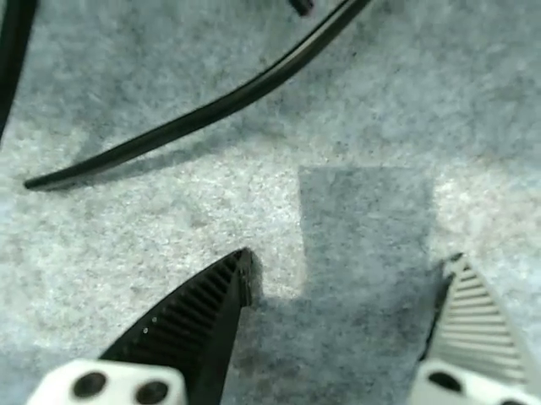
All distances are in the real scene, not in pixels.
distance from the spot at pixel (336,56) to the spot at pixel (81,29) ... 8 centimeters.
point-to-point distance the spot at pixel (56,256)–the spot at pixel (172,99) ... 7 centimeters.
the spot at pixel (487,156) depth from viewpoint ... 12 centimeters.
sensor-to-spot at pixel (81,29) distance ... 12 centimeters.
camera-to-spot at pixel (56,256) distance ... 14 centimeters.
